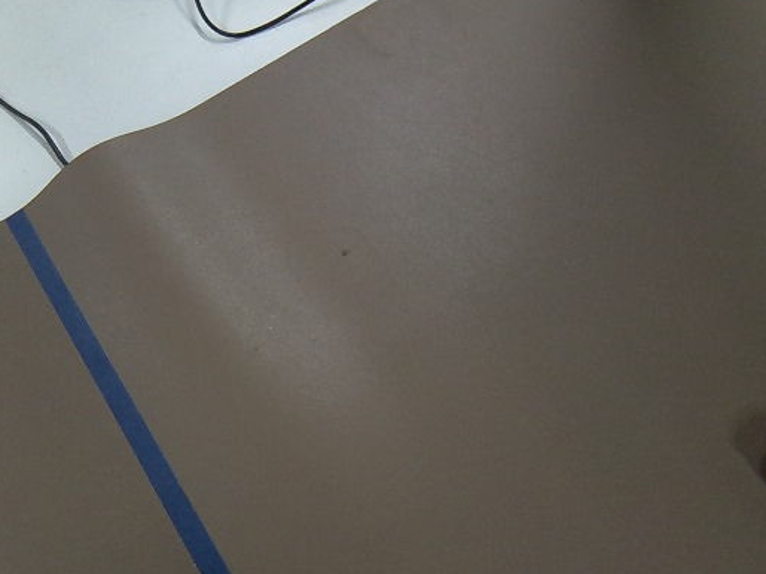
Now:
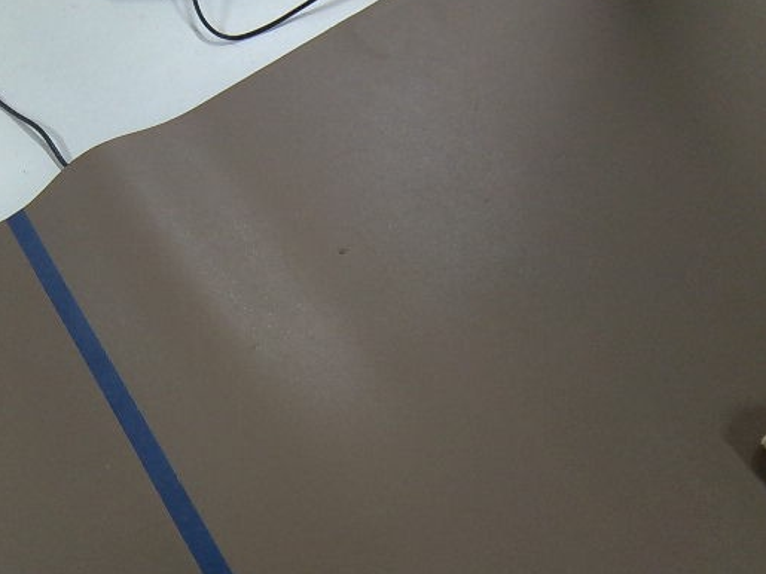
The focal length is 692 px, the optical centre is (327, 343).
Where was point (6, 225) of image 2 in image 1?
[5, 225]
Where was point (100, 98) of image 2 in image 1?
[101, 97]
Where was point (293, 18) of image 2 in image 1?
[295, 16]
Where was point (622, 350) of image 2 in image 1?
[628, 353]
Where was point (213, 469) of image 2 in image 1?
[214, 473]
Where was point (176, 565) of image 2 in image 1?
[176, 570]
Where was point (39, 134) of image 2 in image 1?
[39, 133]
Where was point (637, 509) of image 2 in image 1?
[643, 515]
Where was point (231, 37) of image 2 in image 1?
[232, 35]
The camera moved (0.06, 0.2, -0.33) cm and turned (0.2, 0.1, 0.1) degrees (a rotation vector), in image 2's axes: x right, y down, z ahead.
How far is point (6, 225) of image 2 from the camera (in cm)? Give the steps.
Same point in image 1: (5, 225)
Lens distortion: small
Without the rotation = (5, 225) rotated by (-0.2, -0.1, -0.1) degrees = (4, 228)
Parallax in y = 228 - 225 = 3 px, too small to triangulate
Depth ≈ 34.2 cm
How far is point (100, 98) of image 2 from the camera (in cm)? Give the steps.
Same point in image 1: (101, 97)
Lens distortion: small
Without the rotation = (101, 97) rotated by (-0.2, -0.1, -0.1) degrees = (100, 100)
Parallax in y = 100 - 98 = 2 px, too small to triangulate
Depth ≈ 49.1 cm
